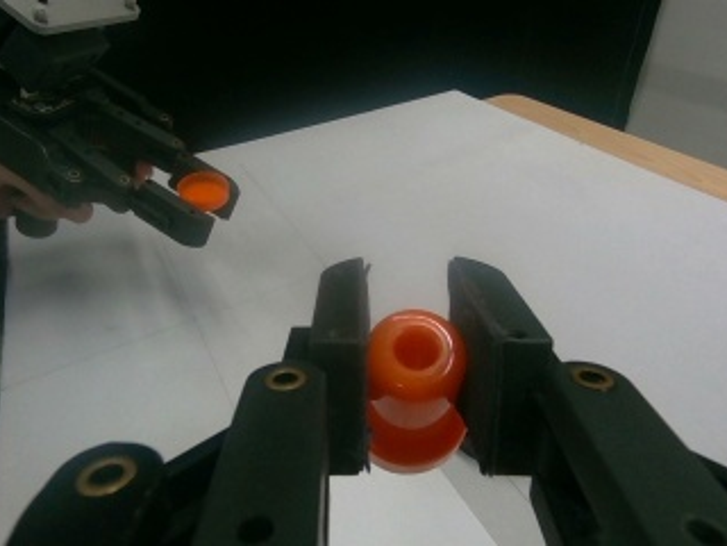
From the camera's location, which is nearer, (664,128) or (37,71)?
(37,71)

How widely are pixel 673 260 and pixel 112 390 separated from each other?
1.152 ft

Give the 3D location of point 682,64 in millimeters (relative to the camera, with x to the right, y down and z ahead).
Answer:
(937, -610, 1435)

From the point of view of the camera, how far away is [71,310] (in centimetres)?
31.3

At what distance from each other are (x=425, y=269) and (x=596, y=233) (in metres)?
0.130

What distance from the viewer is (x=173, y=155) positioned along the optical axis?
0.276 meters

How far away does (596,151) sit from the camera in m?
0.463

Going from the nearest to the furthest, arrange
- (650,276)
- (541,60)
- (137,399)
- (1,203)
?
(137,399), (1,203), (650,276), (541,60)

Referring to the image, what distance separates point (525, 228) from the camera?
0.364 m

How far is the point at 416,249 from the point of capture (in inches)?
13.78

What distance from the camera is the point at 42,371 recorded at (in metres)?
0.274

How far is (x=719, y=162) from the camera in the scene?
4.818ft

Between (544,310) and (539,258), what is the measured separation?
0.180 feet

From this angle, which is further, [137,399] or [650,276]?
[650,276]

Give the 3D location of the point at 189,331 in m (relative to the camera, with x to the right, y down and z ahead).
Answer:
(-0.104, 0.035, 0.295)

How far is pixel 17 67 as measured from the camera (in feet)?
0.736

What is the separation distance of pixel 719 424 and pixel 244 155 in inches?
16.71

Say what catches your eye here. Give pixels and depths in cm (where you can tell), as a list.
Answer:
- orange stamp (419,378)
- cap (201,192): 26.4 cm
